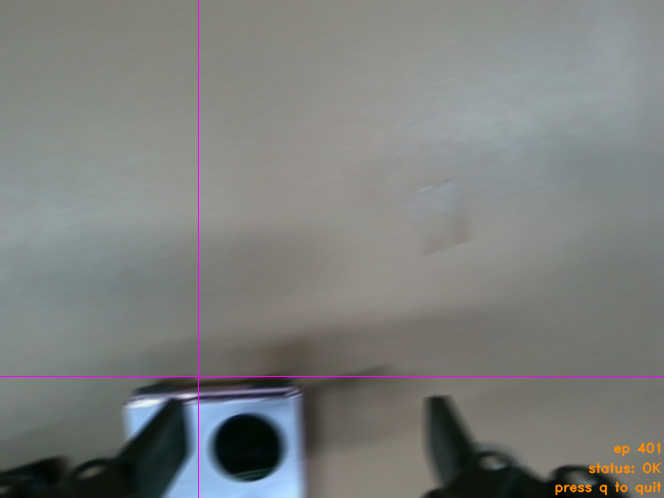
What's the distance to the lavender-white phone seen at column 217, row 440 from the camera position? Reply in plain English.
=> The lavender-white phone seen at column 217, row 440 is at a depth of 17.5 cm.
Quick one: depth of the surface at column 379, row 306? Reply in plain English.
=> The estimated depth of the surface at column 379, row 306 from the camera is 18.5 cm.
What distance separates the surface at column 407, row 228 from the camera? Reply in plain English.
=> The distance from the camera to the surface at column 407, row 228 is 18.1 cm.
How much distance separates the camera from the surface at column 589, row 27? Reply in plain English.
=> The range from the camera to the surface at column 589, row 27 is 17.3 cm.
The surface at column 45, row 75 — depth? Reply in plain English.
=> Looking through the camera, the surface at column 45, row 75 is about 16.7 cm away.
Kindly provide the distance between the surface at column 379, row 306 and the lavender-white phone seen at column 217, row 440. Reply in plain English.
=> The Euclidean distance from the surface at column 379, row 306 to the lavender-white phone seen at column 217, row 440 measures 9.2 cm.
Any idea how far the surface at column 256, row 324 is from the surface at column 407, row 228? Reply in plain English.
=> Between the surface at column 256, row 324 and the surface at column 407, row 228, the distance is 8.1 cm.
